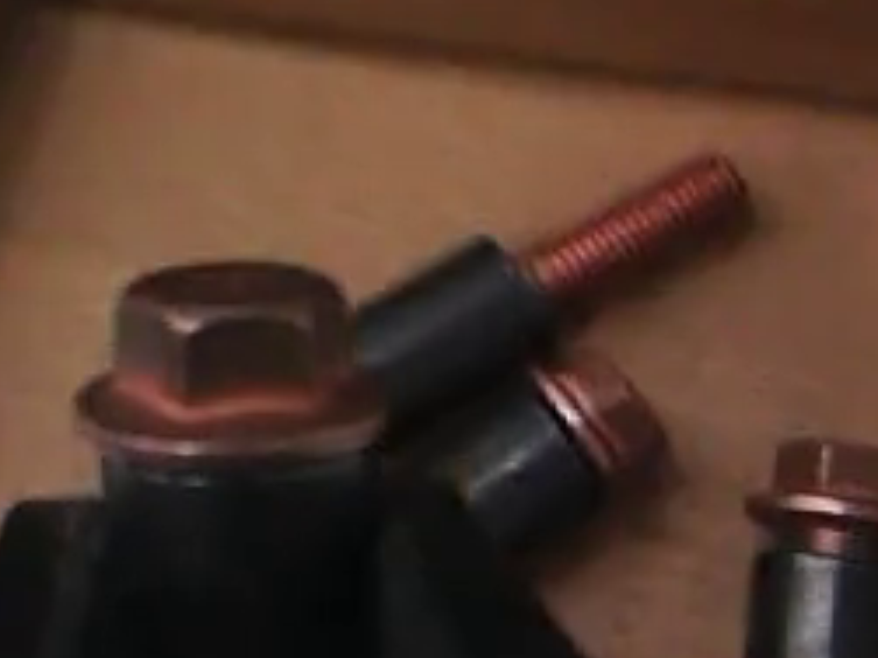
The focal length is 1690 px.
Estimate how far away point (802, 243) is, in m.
0.207
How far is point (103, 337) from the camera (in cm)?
21.8
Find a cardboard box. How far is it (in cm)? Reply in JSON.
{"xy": [82, 57], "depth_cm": 23.5}
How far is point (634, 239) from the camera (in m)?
0.204
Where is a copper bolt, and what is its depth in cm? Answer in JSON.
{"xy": [694, 201], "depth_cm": 20.5}
